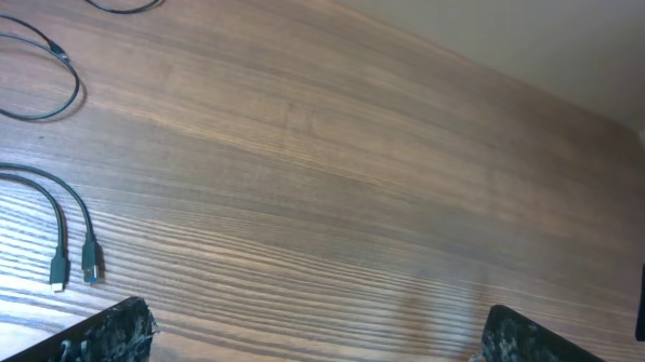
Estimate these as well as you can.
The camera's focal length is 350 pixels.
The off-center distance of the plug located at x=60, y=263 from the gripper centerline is 9.5 in to the left.
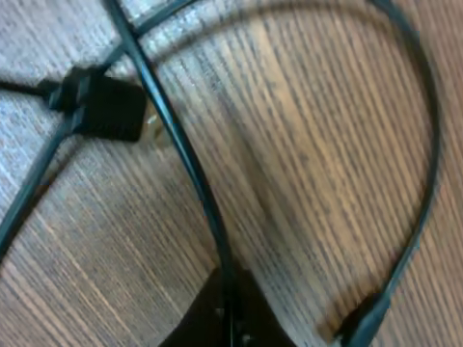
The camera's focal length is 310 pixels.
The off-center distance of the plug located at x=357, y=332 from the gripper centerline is 1.7 in to the right.
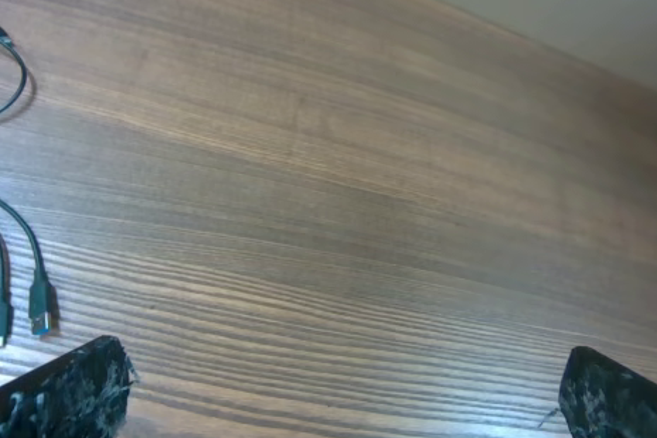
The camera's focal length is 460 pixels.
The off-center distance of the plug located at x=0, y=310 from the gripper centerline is 9.7 in to the left.
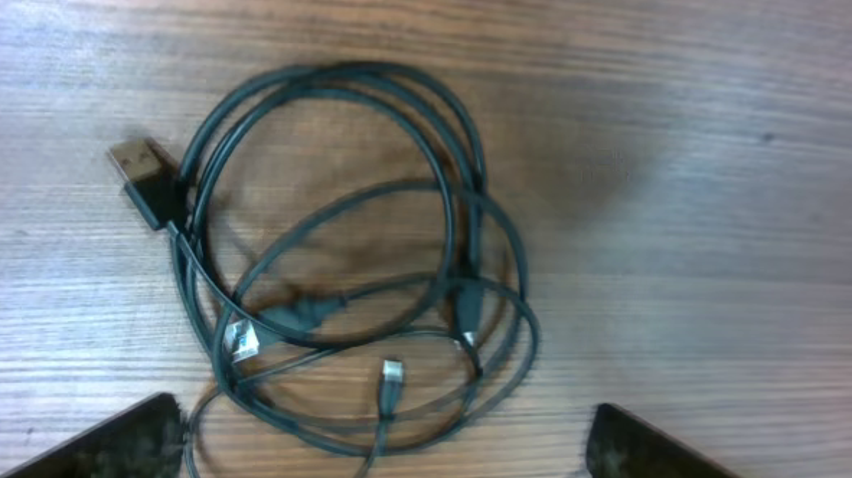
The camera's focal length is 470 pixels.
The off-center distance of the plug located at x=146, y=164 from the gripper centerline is 3.2 in to the left.
